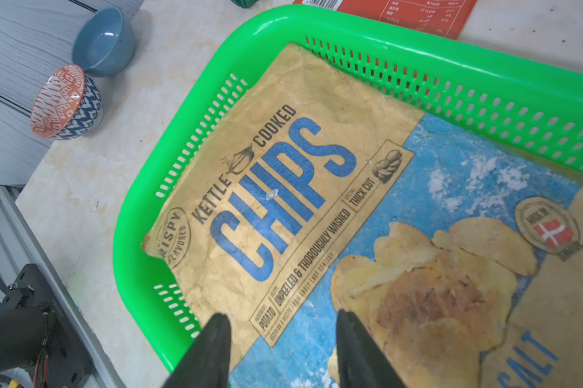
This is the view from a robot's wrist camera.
To line up with the brown kettle chips bag at (337, 202), the gripper must shift right.
Counting only the direction the gripper points, the brown kettle chips bag at (337, 202) is ahead of the jaw tips by 82 mm.
